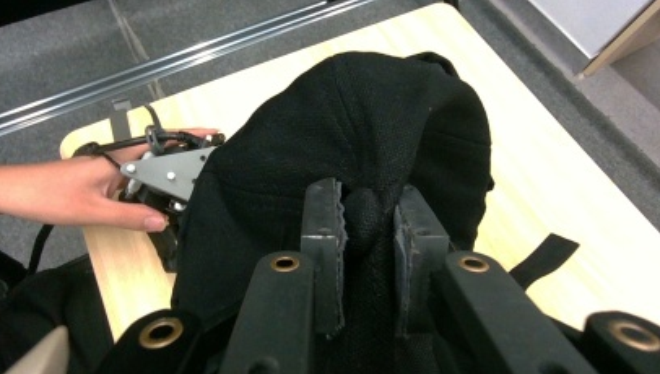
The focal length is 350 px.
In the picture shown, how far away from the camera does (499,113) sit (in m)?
0.487

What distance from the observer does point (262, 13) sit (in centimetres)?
136.2

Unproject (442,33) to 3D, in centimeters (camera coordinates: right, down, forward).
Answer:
(17.4, -23.7, 54.2)

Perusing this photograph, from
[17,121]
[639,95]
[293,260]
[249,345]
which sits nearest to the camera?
[249,345]

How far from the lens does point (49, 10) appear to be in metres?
1.147

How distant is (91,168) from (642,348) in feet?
1.164

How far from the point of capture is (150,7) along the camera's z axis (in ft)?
4.366

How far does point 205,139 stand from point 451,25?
43.8 centimetres

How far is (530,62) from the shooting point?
53.32 inches

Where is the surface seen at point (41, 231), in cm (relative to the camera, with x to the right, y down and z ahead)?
(-36.1, 5.6, 43.8)

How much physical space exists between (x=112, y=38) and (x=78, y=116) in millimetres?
328

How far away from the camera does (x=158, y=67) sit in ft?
3.995

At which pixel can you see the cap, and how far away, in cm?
(351, 129), 11.7 cm

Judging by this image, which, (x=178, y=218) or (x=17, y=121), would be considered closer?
(x=178, y=218)

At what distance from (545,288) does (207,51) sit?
4.121ft

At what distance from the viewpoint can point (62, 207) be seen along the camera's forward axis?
0.291 m

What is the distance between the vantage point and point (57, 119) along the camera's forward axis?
3.713 feet
